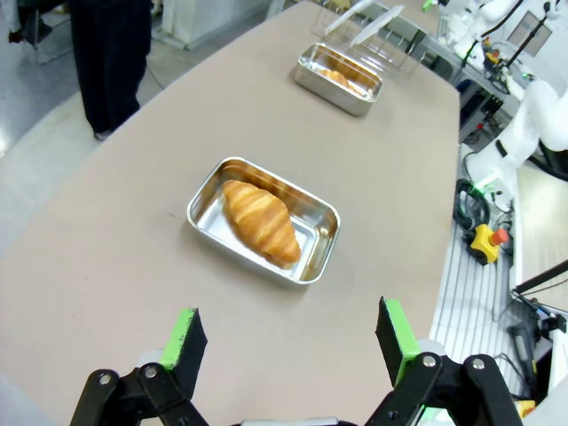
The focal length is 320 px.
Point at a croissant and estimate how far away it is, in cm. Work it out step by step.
Location: (259, 215)
Opposite edges: (249, 184), (273, 260)
Span in pixels = √((273 - 249)² + (260 - 184)²) = 80 px
Physical span ≈ 10.8 cm
Depth = focal length × physical span / span in pixels = 320 × 10.8 / 80 = 43.2 cm
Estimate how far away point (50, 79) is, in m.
1.503
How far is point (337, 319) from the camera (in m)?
0.423
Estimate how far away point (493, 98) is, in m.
1.652
